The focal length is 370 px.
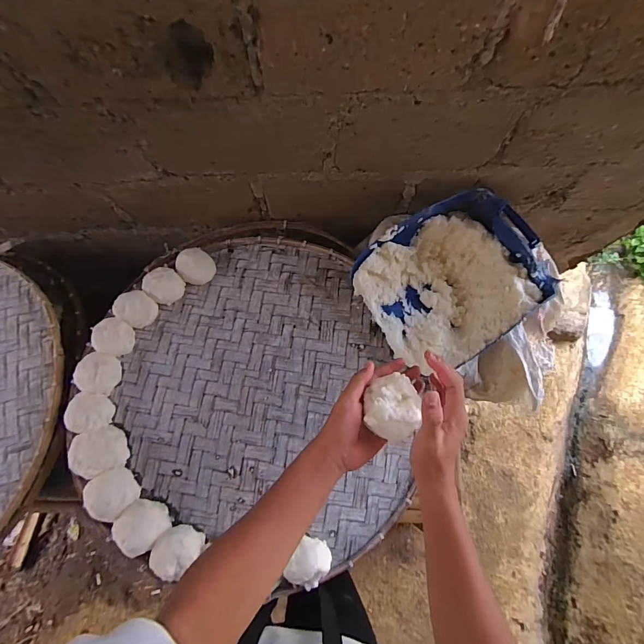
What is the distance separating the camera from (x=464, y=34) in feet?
1.530

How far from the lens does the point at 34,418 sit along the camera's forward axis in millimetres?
703

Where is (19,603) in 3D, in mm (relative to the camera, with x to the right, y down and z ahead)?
(-946, 880, 1144)

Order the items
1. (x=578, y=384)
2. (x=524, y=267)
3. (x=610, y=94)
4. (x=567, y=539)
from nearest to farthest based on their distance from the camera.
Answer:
(x=610, y=94)
(x=524, y=267)
(x=567, y=539)
(x=578, y=384)

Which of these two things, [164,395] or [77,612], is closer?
[164,395]

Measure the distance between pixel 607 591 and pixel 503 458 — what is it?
491 mm

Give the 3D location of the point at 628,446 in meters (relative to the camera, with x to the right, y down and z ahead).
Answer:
(1.099, 0.446, 1.309)

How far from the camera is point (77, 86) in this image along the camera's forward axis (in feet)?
1.694

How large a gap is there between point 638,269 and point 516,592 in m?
1.295

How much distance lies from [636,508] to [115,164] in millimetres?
1783

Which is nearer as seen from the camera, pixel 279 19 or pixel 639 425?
pixel 279 19

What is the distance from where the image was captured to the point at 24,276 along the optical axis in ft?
2.666

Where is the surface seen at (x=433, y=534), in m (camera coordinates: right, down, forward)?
(0.130, 0.249, 0.428)

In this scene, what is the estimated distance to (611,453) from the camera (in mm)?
1319

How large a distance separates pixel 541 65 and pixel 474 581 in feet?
2.189

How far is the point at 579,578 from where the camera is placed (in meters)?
1.233

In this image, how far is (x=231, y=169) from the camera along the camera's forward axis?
710 mm

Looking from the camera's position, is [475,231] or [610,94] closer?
[610,94]

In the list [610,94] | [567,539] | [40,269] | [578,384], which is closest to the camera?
[610,94]

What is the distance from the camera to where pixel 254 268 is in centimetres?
84.8

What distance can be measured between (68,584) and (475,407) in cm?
144.6

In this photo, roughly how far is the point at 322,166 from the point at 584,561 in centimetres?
152.5

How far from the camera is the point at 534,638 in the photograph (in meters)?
1.185
